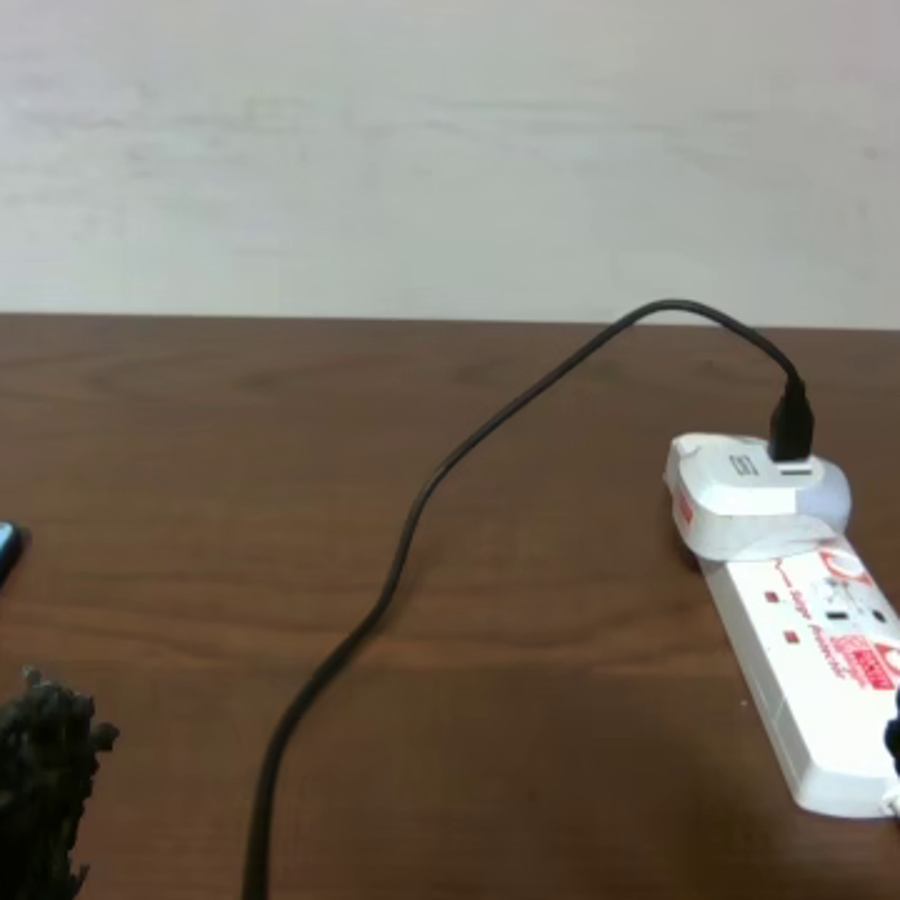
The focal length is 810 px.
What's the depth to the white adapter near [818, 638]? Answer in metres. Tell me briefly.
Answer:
0.301 meters.
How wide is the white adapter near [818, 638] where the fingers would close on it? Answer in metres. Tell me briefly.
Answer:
Around 0.063 meters across.
